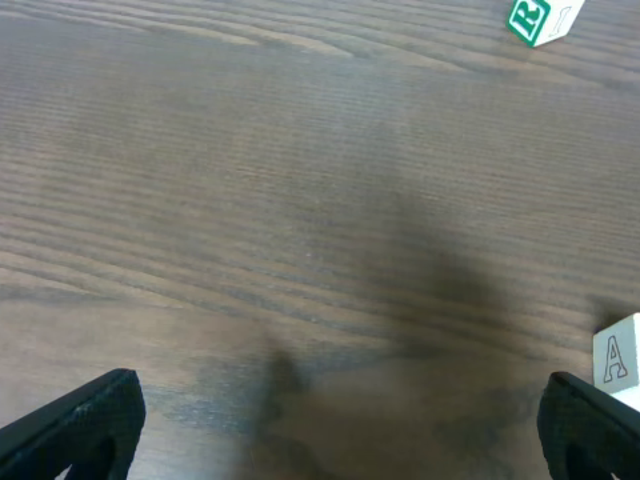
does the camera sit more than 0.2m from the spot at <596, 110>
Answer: yes
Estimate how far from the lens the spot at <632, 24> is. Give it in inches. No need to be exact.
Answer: 12in
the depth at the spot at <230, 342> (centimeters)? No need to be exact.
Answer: 19cm
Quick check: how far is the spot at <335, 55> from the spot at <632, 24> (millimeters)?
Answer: 214mm
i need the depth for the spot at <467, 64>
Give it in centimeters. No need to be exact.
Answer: 27cm
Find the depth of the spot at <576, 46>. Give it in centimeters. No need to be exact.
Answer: 28cm
